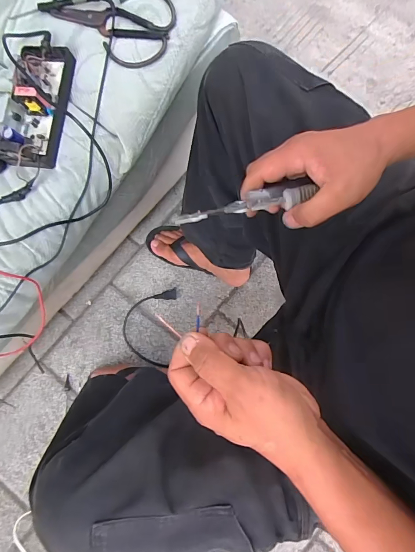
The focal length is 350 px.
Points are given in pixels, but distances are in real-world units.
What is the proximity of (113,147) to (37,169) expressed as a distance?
0.370 ft

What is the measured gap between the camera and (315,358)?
36.3 cm

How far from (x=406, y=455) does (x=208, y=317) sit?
62.9cm

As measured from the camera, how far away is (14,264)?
507 millimetres

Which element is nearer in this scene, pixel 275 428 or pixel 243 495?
pixel 275 428

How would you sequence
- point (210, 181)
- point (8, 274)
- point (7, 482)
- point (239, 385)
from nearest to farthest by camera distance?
point (239, 385), point (8, 274), point (210, 181), point (7, 482)

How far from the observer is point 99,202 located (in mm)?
567

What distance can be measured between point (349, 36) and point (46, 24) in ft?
2.769

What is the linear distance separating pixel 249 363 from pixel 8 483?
0.795m

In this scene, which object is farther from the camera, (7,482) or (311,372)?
(7,482)

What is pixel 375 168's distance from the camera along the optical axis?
1.083ft

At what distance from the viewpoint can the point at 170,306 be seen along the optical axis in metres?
0.866

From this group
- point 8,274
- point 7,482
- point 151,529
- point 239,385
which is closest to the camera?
point 239,385

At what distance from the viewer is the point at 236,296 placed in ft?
2.877

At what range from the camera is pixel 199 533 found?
330mm

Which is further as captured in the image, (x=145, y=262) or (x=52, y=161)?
(x=145, y=262)

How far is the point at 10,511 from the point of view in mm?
779

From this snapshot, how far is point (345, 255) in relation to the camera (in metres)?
0.411

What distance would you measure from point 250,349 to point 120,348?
600 mm

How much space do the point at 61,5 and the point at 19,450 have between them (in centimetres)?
86.3

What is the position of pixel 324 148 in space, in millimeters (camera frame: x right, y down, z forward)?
(109, -118, 325)

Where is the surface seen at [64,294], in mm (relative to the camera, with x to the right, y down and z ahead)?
(-301, 41, 745)

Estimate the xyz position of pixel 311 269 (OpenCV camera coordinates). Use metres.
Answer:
(0.133, -0.008, 0.442)
